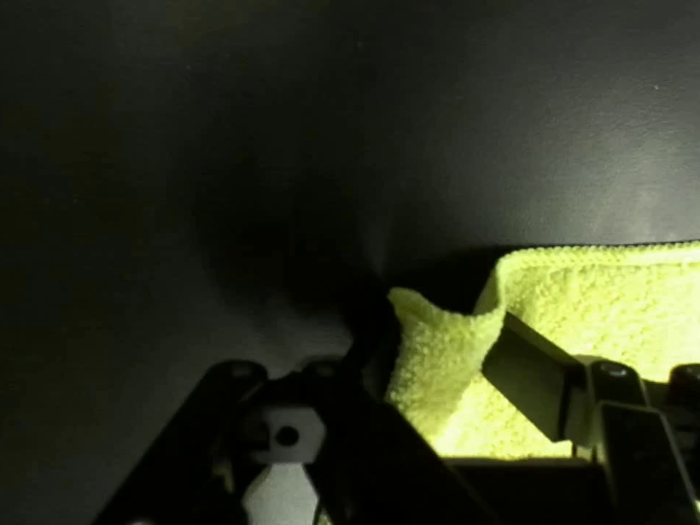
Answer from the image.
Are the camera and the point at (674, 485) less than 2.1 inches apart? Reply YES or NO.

NO

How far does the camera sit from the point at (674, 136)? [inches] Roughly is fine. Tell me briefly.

Maybe 6 inches.

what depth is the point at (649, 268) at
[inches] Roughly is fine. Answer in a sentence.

I'd say 6 inches.

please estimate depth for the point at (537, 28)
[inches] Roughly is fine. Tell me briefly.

Estimated at 6 inches.

